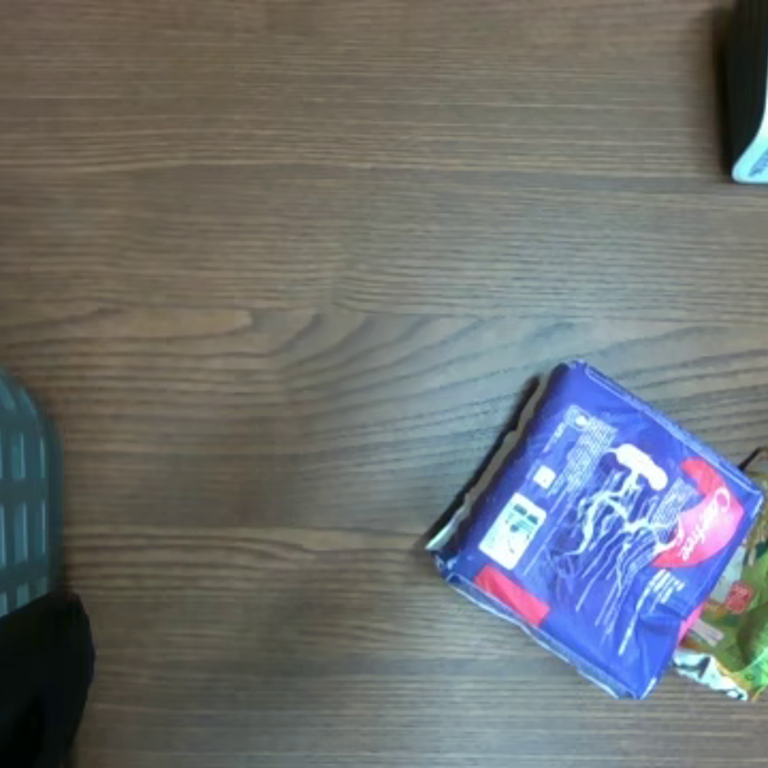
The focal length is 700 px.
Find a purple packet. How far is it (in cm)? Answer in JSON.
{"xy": [583, 545], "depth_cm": 33.7}
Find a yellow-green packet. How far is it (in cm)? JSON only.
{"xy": [730, 651], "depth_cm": 34.2}
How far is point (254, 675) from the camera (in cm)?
38.0
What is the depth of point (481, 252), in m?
0.414
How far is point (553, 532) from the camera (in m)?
0.338
